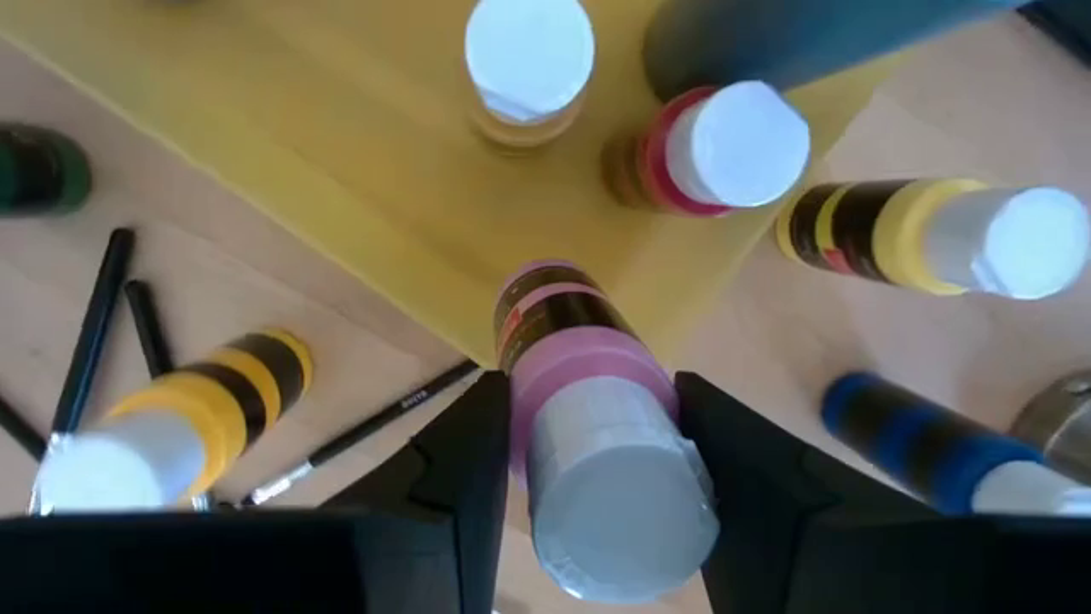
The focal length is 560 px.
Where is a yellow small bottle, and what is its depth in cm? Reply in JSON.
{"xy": [933, 236], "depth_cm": 14.7}
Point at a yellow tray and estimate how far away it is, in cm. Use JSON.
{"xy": [300, 92], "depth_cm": 20.5}
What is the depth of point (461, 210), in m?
0.217
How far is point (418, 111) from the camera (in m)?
0.209
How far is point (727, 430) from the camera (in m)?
0.080
